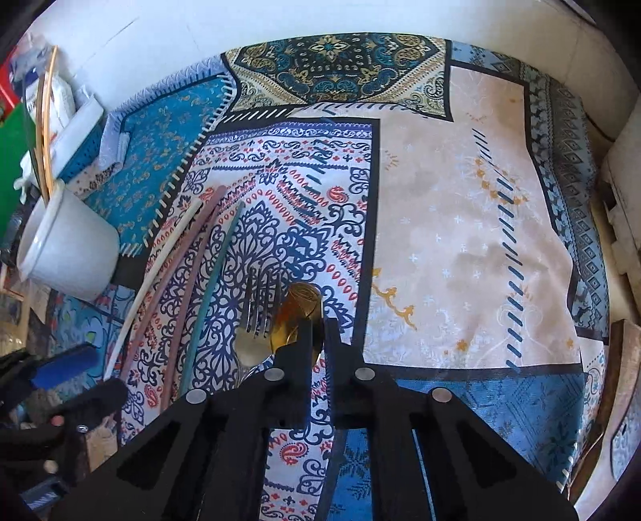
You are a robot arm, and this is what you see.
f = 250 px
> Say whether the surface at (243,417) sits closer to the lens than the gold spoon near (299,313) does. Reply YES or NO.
YES.
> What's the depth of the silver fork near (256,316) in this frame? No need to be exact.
14 centimetres.
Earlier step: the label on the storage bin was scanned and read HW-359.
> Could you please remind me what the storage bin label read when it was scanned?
It read HW-359.
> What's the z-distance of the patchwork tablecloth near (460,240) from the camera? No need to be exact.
14 centimetres.
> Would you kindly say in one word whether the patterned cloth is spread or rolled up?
Spread
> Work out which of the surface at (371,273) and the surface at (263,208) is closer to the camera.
The surface at (371,273).
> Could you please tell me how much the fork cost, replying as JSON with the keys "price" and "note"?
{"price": null, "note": "The photo cannot show what the fork cost."}
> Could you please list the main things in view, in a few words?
Patchwork cloth, fork, spoon, straws, white cup, black gripper
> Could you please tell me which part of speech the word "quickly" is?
An adverb
